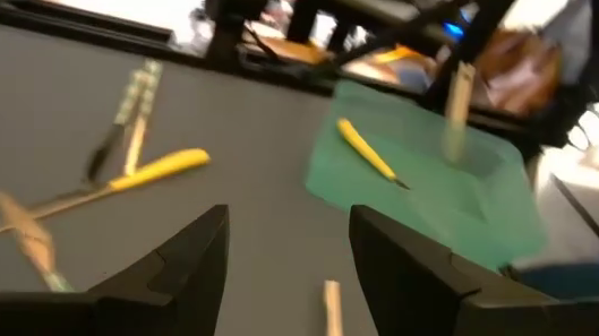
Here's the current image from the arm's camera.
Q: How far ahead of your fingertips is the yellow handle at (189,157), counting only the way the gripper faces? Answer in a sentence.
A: The gripper's remaining advance to be level with the yellow handle at (189,157) is 29.1 centimeters.
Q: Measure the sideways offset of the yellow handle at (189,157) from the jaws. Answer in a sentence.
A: Measured sideways from the fingers, the position of the yellow handle at (189,157) is 8.4 centimeters left.
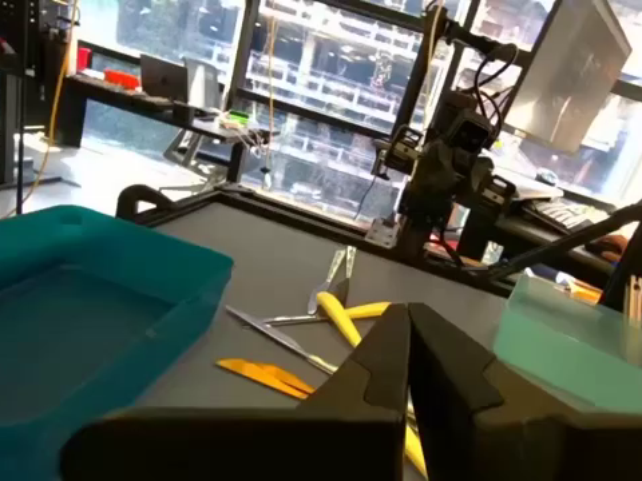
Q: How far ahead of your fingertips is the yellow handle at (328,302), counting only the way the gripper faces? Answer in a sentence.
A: The gripper's remaining advance to be level with the yellow handle at (328,302) is 37.5 centimeters.
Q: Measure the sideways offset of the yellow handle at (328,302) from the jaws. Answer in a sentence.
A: Measured sideways from the fingers, the position of the yellow handle at (328,302) is 5.4 centimeters left.
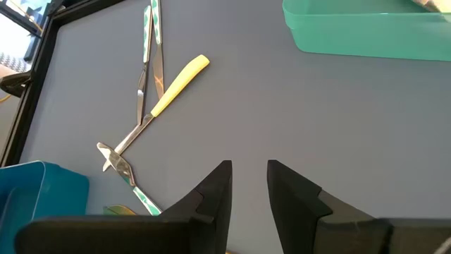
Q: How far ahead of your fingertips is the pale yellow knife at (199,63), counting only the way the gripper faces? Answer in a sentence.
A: The gripper's remaining advance to be level with the pale yellow knife is 23.0 centimeters.
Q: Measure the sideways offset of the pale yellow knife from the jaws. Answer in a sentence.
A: Measured sideways from the fingers, the position of the pale yellow knife is 4.9 centimeters left.
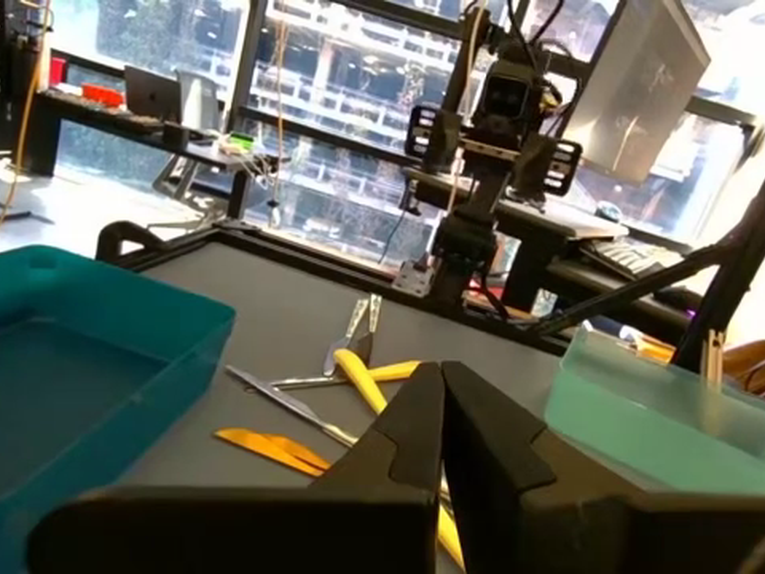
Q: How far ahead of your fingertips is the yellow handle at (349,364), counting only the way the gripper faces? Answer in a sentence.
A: The gripper's remaining advance to be level with the yellow handle at (349,364) is 37.4 centimeters.
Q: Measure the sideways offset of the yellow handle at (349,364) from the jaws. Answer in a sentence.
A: Measured sideways from the fingers, the position of the yellow handle at (349,364) is 5.1 centimeters left.
